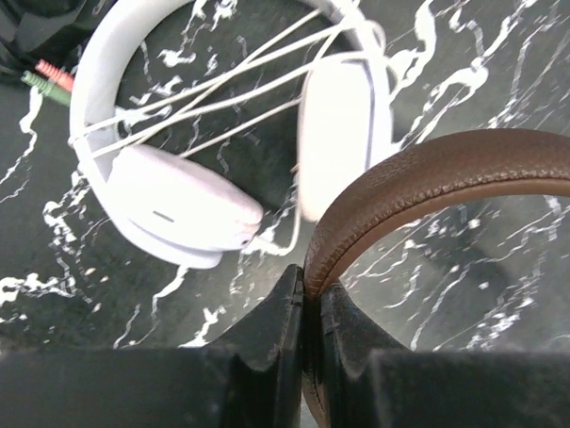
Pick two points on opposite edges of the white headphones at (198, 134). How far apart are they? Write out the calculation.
True size ≈ 18.7 cm
Endpoints: (71, 134), (391, 134)
Size in the image = 391 - 71 = 320 px
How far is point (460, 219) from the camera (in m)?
0.29
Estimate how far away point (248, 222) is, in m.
0.24
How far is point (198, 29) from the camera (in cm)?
26.4
